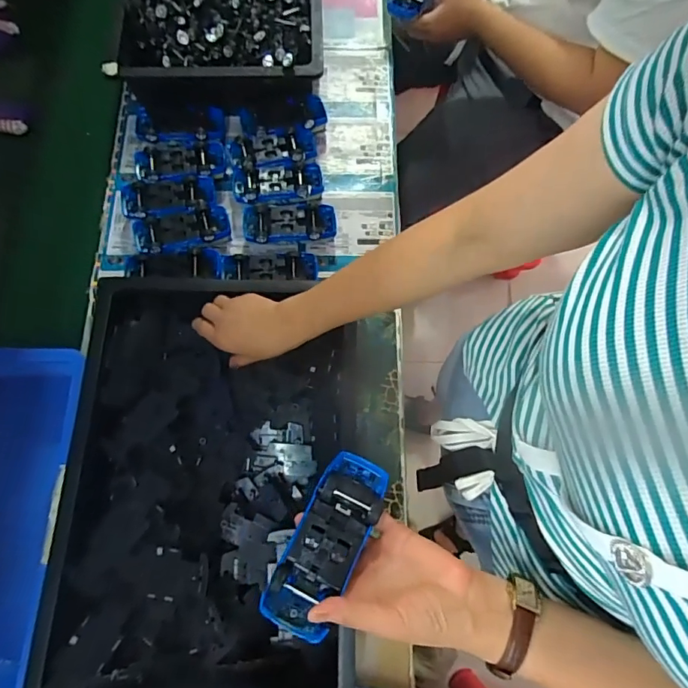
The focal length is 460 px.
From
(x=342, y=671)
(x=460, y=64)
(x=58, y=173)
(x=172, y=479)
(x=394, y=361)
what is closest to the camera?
(x=342, y=671)

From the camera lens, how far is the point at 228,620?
1.527 ft

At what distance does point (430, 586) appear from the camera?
32.6cm

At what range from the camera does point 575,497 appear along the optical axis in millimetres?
248

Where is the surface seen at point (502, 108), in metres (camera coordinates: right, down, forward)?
(0.287, -0.425, 0.829)

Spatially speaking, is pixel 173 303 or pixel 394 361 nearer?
pixel 173 303

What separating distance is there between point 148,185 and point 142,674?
0.593m

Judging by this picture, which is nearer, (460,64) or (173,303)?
(173,303)

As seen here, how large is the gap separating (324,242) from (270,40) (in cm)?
30.0

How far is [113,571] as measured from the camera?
481mm

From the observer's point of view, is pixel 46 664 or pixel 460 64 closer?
pixel 46 664

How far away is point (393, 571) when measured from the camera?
34.9 centimetres

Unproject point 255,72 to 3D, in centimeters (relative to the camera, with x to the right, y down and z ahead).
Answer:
(-12.8, -39.2, 66.3)

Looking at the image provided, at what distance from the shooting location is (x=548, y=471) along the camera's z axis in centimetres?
30.2

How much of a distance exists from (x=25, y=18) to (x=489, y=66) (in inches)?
33.15

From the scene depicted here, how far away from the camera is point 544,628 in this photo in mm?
324

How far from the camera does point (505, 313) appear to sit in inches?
17.63

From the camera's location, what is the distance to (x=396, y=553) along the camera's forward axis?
359mm

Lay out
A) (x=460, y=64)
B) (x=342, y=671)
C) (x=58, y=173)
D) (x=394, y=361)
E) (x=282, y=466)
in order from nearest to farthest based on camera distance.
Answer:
1. (x=342, y=671)
2. (x=282, y=466)
3. (x=394, y=361)
4. (x=58, y=173)
5. (x=460, y=64)

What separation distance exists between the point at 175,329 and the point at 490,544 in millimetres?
441

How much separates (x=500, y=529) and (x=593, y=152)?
0.289 metres

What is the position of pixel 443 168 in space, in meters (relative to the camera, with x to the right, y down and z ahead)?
(0.189, -0.334, 0.873)

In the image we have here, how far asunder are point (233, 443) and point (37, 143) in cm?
61.7
